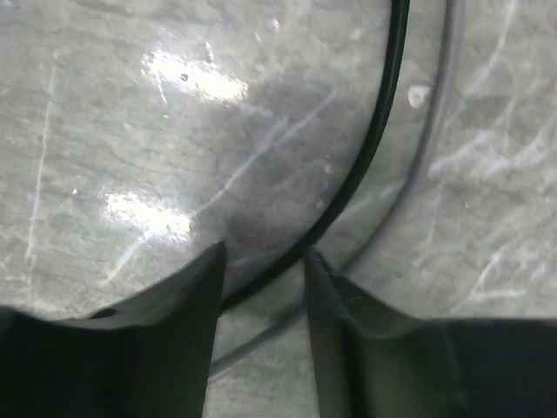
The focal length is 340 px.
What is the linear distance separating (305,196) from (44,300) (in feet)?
0.421

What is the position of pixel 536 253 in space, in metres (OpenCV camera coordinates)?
(0.125, 0.021, 0.163)

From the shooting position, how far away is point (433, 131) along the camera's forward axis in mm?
145

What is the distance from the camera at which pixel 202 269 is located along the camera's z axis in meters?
0.109

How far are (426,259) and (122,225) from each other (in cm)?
13.9

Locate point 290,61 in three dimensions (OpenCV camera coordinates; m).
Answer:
(0.005, -0.059, 0.135)

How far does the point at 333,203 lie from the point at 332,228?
0.46 inches

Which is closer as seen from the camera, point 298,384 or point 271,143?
point 271,143

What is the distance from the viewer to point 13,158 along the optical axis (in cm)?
13.8

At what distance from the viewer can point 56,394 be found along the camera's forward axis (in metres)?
0.042

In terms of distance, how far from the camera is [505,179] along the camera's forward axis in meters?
0.152

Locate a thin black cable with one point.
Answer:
[381,122]

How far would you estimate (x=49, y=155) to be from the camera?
13.9cm

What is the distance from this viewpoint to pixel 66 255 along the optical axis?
0.492ft

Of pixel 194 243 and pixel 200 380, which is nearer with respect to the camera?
pixel 200 380

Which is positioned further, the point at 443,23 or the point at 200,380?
the point at 443,23

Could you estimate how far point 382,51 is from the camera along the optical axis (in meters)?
0.136

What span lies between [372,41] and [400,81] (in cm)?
2.0
